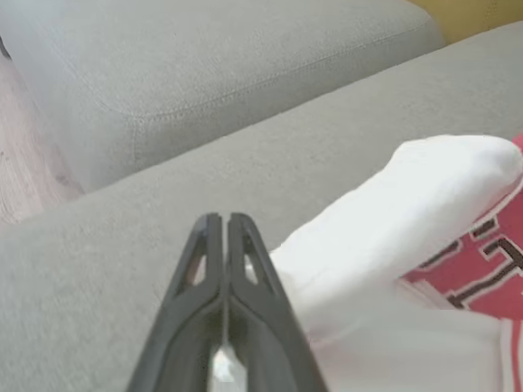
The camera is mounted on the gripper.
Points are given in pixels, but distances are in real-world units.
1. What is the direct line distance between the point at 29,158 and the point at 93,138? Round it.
57 cm.
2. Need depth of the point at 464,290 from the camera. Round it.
23 cm.
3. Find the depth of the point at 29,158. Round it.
99 cm.
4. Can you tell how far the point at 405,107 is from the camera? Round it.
39 cm.
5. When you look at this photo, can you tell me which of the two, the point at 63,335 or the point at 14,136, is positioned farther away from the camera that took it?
The point at 14,136.
